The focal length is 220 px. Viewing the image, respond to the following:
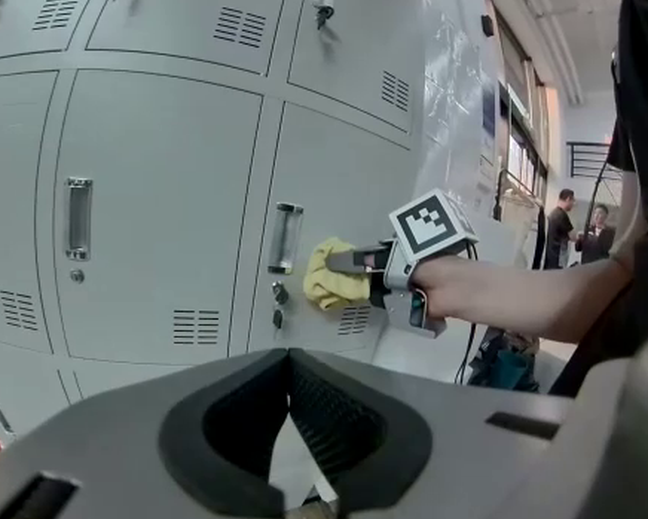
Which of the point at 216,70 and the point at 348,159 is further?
the point at 348,159

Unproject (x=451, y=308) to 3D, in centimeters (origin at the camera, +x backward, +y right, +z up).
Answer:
(-24.4, 14.4, -5.6)

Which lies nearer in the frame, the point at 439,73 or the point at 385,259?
the point at 385,259

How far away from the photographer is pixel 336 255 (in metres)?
0.33

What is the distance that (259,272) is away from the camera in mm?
321

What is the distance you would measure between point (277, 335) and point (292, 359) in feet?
0.94

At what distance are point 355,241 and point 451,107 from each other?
55.2cm

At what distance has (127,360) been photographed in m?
0.25

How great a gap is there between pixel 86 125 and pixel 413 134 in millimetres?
540

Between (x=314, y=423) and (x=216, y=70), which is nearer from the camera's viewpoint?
(x=314, y=423)

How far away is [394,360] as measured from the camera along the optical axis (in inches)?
19.97

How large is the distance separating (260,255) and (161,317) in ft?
0.57

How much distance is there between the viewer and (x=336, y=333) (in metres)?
0.43

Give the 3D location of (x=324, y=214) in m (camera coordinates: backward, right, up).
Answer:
(-0.351, 0.002, 0.070)

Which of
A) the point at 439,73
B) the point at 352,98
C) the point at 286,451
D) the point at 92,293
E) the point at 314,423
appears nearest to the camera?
the point at 314,423

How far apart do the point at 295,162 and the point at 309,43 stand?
0.20m

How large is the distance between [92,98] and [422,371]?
84.4 cm

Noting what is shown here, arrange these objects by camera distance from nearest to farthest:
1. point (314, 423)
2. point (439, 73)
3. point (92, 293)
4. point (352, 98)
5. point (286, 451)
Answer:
1. point (314, 423)
2. point (92, 293)
3. point (352, 98)
4. point (286, 451)
5. point (439, 73)

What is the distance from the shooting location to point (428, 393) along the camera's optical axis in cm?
7.4

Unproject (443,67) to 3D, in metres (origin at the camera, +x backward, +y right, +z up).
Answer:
(-0.512, 0.382, 0.551)

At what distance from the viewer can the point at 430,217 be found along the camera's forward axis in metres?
0.24

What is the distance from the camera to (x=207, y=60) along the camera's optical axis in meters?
0.20

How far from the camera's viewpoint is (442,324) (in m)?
0.27
